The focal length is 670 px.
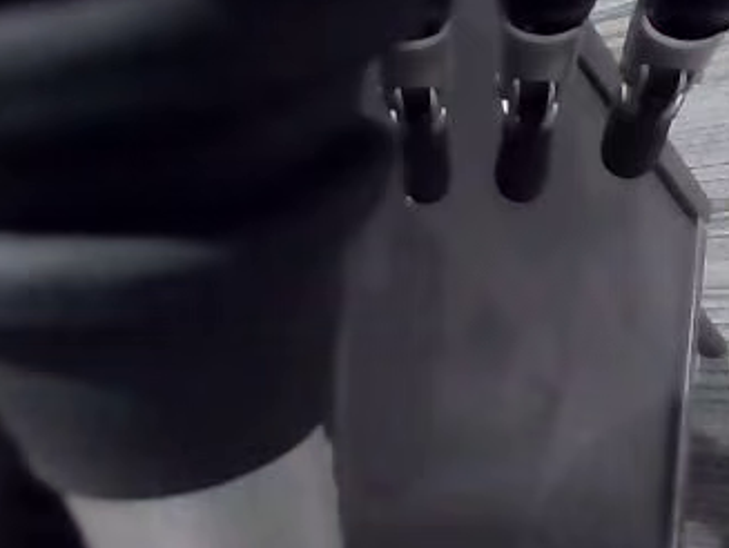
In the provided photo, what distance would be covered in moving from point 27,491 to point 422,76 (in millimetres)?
109

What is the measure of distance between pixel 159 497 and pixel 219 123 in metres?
0.033

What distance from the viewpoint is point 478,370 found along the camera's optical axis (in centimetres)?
21.9

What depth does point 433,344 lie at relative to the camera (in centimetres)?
20.2

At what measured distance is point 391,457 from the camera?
0.180 meters

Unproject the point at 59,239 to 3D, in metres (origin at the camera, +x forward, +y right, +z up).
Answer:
(0.055, -0.023, 0.002)

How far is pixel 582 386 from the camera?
0.275 metres

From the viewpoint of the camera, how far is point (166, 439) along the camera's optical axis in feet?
0.194

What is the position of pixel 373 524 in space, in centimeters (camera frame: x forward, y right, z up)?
(17.1, 0.2, -6.5)

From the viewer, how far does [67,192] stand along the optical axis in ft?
0.176

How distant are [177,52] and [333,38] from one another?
0.043ft

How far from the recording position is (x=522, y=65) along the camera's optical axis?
0.145 m

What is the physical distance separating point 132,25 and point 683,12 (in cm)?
8.7

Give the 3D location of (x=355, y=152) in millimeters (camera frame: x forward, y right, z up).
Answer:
(64, -1, 11)

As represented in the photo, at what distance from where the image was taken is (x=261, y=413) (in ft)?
0.203

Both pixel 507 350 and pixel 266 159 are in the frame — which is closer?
pixel 266 159

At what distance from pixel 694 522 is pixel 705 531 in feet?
0.041

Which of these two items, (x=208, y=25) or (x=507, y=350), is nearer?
(x=208, y=25)

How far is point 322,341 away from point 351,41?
0.027 metres

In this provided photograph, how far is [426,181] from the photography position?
0.180m
